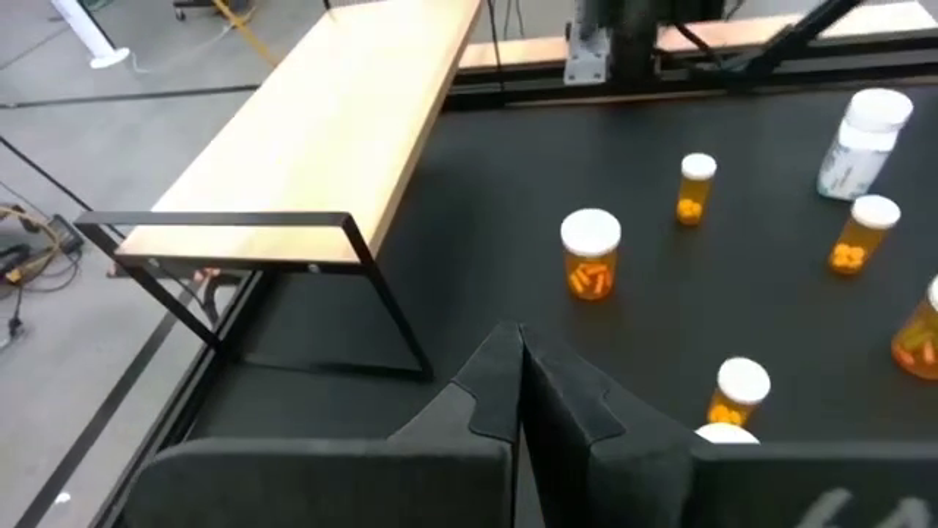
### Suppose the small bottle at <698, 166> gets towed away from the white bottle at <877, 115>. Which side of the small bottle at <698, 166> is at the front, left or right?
left

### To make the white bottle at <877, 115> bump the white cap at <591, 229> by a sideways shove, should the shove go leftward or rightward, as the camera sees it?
leftward

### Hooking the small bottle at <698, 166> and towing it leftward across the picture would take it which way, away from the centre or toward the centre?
toward the centre

